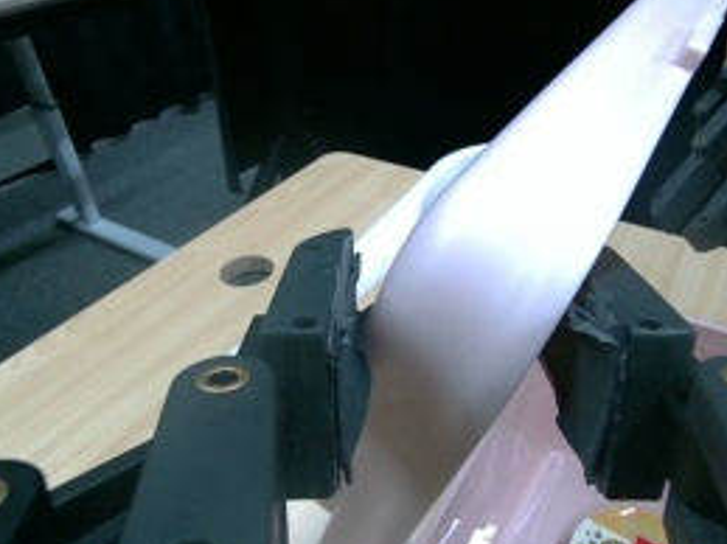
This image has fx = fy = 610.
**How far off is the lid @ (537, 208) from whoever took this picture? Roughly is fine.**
9 centimeters

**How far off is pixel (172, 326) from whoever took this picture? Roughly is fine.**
51 centimeters

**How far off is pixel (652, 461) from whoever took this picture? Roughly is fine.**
8 centimeters

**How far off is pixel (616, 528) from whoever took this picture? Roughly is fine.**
31 centimeters

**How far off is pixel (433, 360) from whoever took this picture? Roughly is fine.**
9 centimeters

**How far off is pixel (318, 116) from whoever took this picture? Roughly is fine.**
150 centimeters

